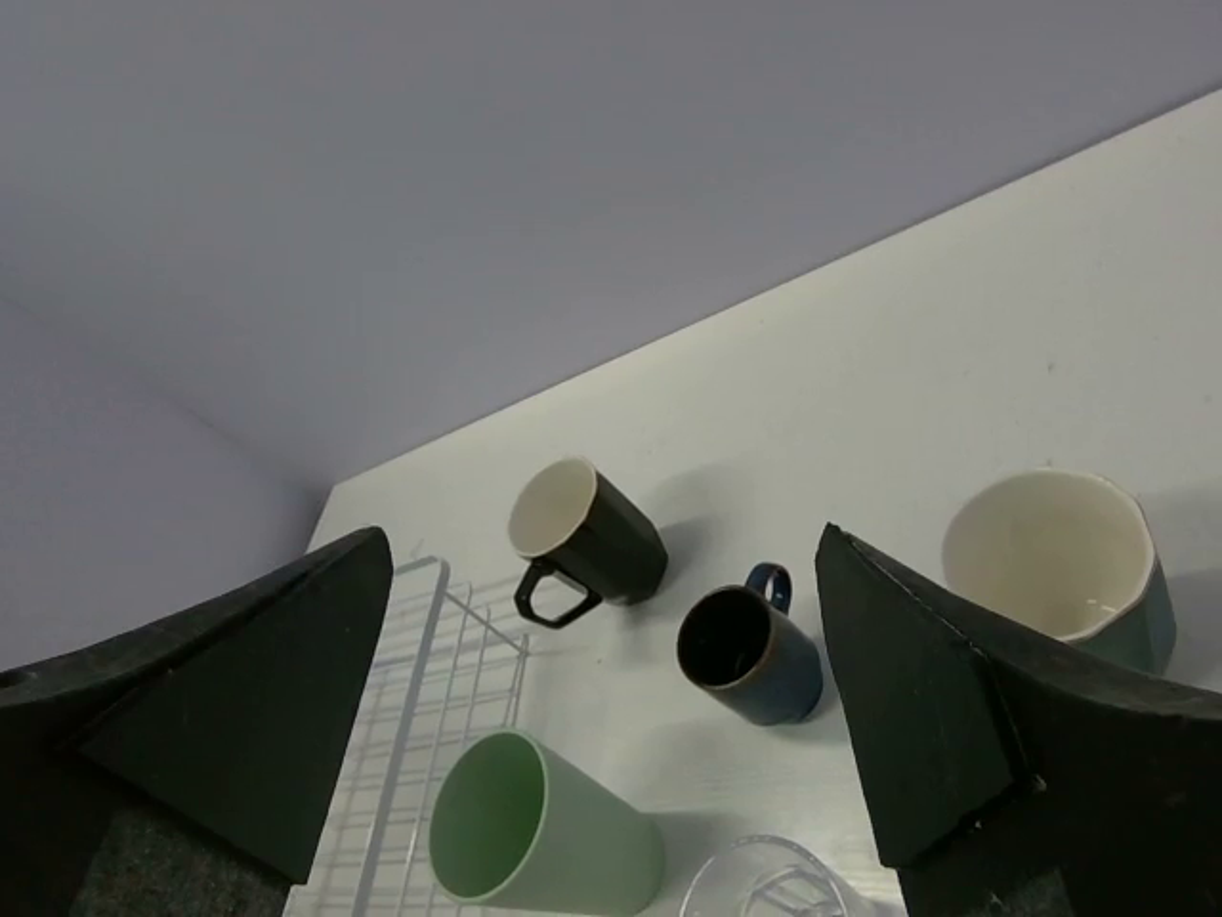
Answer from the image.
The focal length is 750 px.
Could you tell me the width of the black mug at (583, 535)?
Approximately 9.6 centimetres.
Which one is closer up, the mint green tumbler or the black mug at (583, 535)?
That's the mint green tumbler.
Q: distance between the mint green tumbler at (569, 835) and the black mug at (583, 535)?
Close to 19.1 centimetres.
